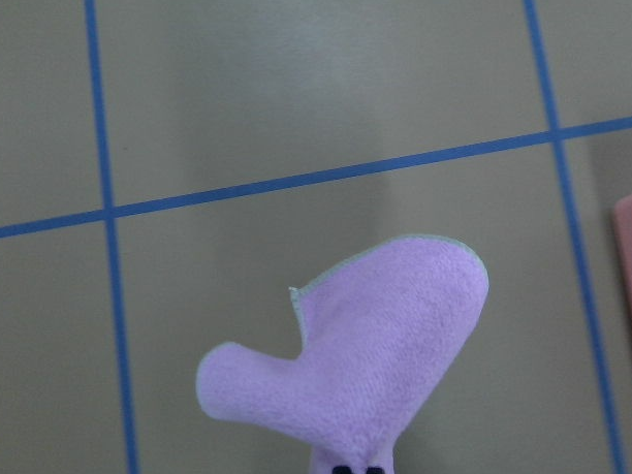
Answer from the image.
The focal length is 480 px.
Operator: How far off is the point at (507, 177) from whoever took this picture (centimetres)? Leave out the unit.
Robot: 40.7
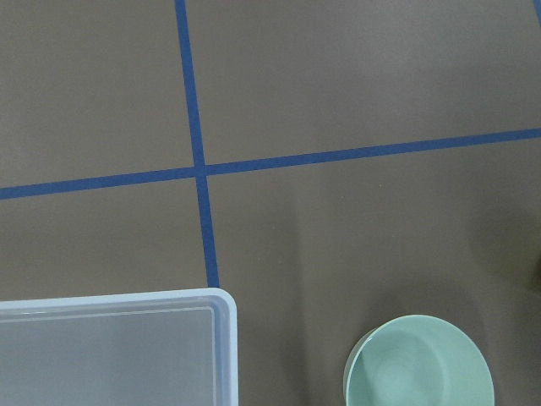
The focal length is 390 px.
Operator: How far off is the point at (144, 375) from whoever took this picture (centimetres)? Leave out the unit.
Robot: 31.8
